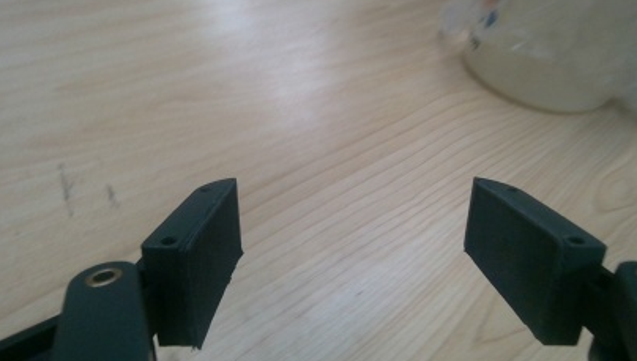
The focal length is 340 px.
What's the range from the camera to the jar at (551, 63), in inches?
Roughly 9.7 inches from the viewpoint.
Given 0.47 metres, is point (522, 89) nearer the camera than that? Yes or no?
yes
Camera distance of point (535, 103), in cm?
27.4 centimetres.
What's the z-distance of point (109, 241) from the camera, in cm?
It's about 17.7 centimetres away.
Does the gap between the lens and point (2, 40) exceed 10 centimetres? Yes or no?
yes
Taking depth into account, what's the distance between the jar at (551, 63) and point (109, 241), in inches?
I get 12.1 inches.
